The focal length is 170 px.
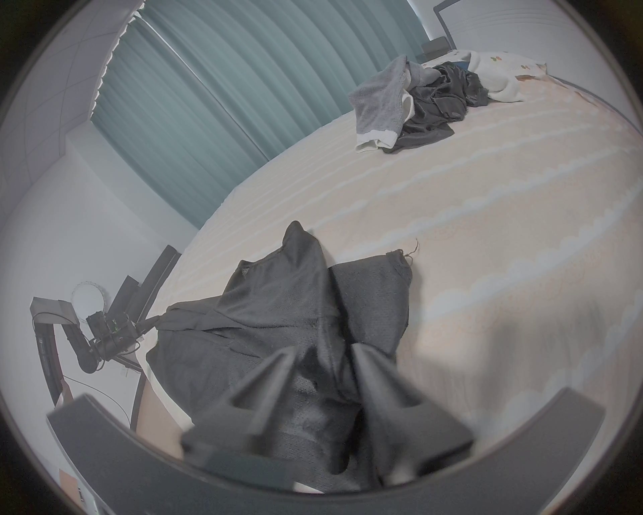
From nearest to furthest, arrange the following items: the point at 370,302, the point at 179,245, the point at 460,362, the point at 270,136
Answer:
1. the point at 460,362
2. the point at 370,302
3. the point at 270,136
4. the point at 179,245

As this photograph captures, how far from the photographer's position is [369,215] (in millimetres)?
196

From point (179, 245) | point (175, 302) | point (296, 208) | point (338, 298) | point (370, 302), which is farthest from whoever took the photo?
point (179, 245)

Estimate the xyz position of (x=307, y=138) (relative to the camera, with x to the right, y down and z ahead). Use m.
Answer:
(-0.079, -0.686, 0.889)

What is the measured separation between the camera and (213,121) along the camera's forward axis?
1197 millimetres

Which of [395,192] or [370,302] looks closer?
[370,302]

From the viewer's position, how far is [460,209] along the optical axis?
0.131 meters

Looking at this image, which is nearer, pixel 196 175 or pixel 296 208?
pixel 296 208

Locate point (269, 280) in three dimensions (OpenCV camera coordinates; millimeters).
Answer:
(-67, 30, 222)

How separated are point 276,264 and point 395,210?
163 millimetres

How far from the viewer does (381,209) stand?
191 mm

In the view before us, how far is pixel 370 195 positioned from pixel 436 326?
0.178 m

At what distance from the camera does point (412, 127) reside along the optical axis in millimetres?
224

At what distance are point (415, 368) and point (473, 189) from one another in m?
0.173

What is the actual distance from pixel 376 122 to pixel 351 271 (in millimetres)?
307

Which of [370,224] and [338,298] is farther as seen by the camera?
[370,224]

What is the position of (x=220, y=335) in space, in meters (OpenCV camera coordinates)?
(-0.150, 0.117, 0.223)

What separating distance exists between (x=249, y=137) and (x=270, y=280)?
5.620 feet

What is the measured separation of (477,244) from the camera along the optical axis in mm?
106

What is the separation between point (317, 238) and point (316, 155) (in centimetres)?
40.7

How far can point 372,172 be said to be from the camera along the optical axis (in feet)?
0.834

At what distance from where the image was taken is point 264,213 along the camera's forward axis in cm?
41.3

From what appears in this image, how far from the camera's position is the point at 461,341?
81 mm
